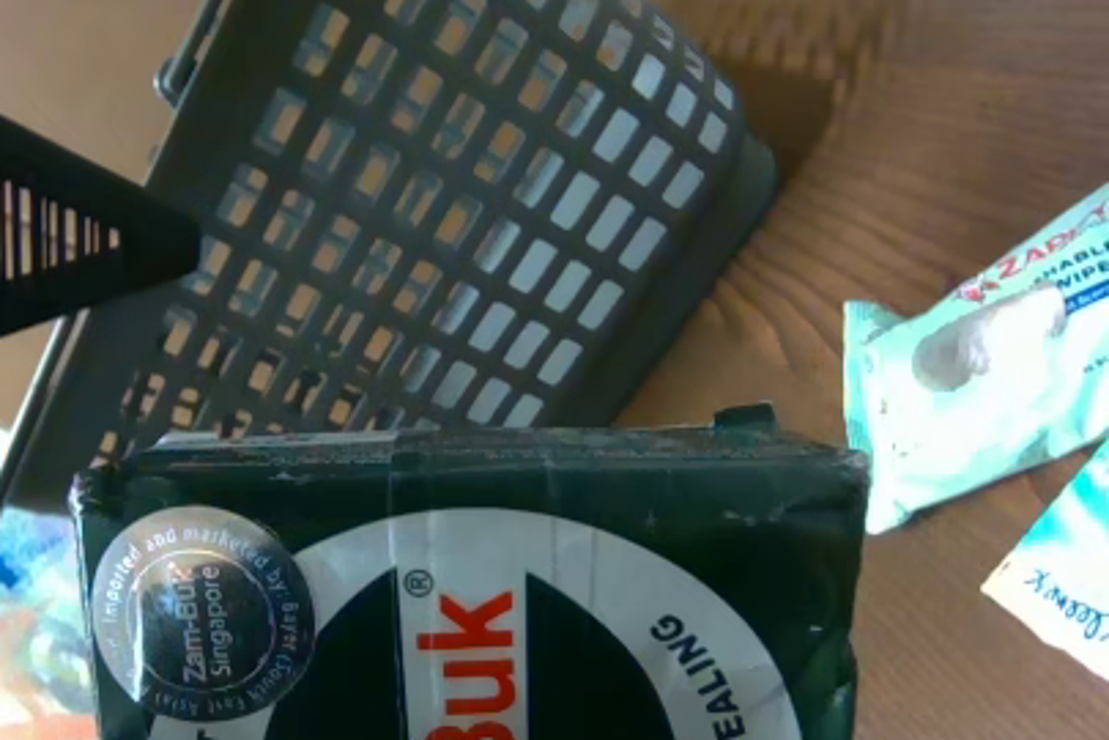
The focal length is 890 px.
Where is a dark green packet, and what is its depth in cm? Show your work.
Position in the image: (472, 659)
Edge pixels: (97, 694), (852, 694)
Apparent size = 852 - 97 = 755 px
True size ~ 6.1 cm
Depth = focal length * true size / apparent size = 890 * 6.1 / 755 = 7.2 cm
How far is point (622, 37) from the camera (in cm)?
39.3
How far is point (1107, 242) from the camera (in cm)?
24.4
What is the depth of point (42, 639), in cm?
98.6
